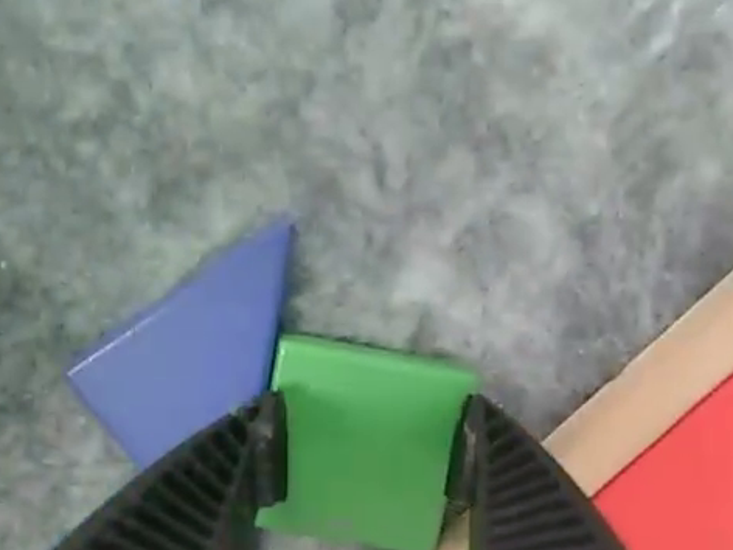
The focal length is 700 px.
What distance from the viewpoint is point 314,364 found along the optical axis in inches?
4.75

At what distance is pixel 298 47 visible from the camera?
11.9 centimetres

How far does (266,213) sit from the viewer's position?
0.404 ft

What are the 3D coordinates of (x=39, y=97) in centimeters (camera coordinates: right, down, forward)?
(-5.5, -3.0, 11.6)

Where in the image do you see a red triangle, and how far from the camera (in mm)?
(677, 508), 132 mm

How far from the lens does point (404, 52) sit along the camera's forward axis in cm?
12.1

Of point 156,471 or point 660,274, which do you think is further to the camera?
point 660,274

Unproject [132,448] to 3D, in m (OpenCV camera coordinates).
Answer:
(-0.041, 0.030, 0.121)

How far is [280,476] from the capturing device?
0.384 ft

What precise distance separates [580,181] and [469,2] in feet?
0.118

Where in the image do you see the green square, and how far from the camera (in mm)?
(367, 462), 124 mm

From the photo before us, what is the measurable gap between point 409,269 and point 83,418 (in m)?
0.065

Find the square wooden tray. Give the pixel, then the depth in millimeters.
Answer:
(701, 353), 127 millimeters

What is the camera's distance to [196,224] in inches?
4.81

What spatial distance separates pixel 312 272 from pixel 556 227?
0.044 metres

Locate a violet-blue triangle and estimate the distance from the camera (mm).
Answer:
(196, 353), 120 mm

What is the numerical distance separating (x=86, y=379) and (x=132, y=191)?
0.033 metres

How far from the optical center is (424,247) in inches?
5.01

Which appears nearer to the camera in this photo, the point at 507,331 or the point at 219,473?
the point at 219,473

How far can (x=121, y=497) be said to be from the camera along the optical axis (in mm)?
92
